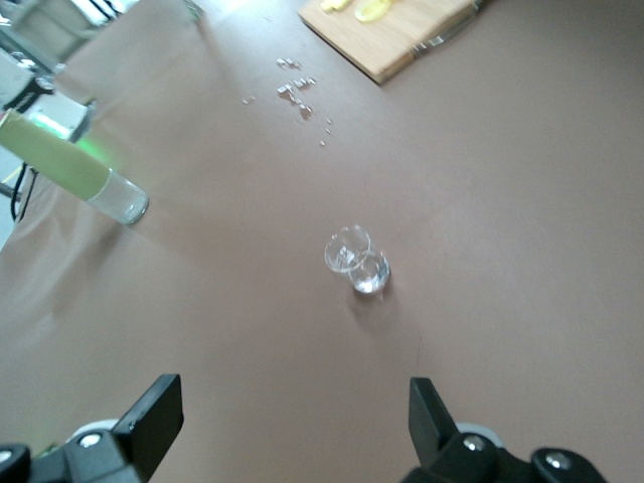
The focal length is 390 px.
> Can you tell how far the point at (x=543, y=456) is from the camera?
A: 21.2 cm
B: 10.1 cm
B
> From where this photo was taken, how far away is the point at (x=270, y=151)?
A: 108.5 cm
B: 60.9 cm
B
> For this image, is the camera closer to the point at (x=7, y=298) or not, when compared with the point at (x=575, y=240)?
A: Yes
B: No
B
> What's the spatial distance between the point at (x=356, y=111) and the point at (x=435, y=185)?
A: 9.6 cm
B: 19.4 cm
B
